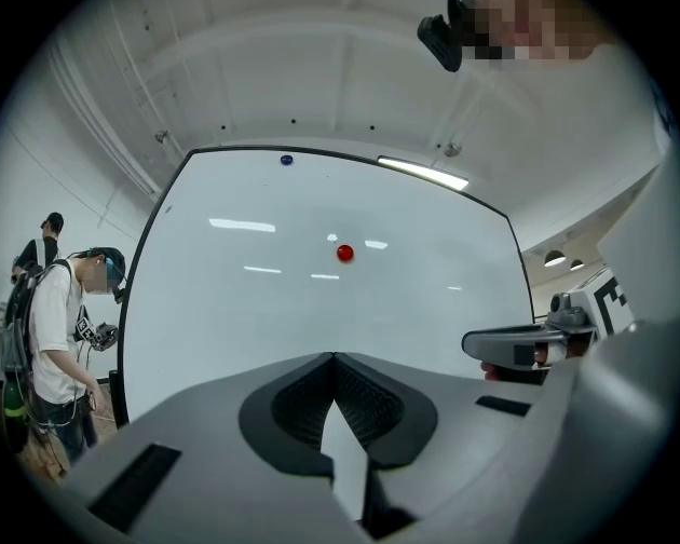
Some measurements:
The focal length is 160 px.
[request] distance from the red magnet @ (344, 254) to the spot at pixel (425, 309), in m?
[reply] 0.185 m
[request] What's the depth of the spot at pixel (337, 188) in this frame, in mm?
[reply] 328 mm
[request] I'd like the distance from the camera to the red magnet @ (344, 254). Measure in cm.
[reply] 28.1 cm
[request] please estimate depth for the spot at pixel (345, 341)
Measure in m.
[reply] 0.239 m
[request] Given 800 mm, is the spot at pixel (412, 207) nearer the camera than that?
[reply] yes
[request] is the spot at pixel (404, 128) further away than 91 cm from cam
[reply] yes
